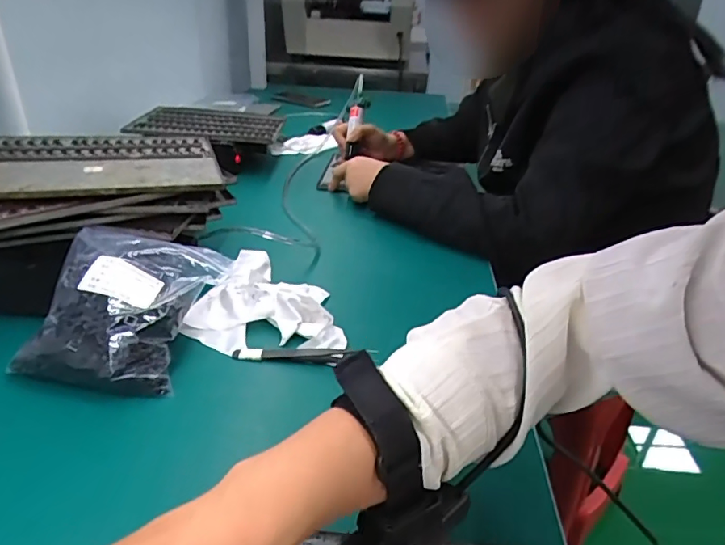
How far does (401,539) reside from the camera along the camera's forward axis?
254 millimetres

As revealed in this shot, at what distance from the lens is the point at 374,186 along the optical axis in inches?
29.21

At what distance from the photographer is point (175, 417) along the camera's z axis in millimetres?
396

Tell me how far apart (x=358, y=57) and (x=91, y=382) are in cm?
172.0

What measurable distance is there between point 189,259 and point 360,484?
1.051 feet

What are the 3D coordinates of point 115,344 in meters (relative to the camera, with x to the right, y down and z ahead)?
(-0.192, 0.056, 0.396)

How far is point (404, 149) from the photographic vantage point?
923mm

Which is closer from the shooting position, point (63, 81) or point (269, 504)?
point (269, 504)

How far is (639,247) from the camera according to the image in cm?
28.1

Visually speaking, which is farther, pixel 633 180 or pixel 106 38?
pixel 106 38

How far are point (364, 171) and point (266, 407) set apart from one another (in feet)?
1.444

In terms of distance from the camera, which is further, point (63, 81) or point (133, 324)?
point (63, 81)

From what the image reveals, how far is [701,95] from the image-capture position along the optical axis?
66.7 centimetres

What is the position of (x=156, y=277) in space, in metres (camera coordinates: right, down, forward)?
(-0.185, 0.005, 0.457)

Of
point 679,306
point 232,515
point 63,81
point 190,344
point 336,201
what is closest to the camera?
point 232,515

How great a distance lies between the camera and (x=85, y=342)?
400 millimetres

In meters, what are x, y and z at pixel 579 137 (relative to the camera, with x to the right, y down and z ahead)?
(0.263, -0.164, 0.618)

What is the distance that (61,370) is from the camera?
0.403 metres

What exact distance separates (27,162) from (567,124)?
622 millimetres

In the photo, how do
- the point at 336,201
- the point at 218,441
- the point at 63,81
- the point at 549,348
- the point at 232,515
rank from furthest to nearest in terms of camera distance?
the point at 63,81
the point at 336,201
the point at 218,441
the point at 549,348
the point at 232,515

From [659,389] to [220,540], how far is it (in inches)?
8.62

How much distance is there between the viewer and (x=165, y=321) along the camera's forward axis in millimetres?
425

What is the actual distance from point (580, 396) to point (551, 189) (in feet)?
1.224
